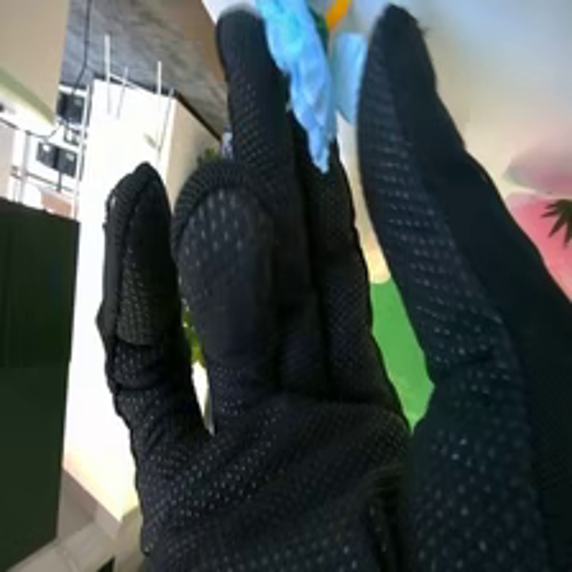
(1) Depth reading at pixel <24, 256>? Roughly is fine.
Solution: Close to 46 centimeters.
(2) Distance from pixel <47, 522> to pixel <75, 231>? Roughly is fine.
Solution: That's roughly 30 centimeters.
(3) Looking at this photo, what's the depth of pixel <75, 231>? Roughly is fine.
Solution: 55 centimeters from the camera.
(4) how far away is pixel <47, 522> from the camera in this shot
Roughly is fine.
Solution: The camera is 52 centimeters from pixel <47, 522>.
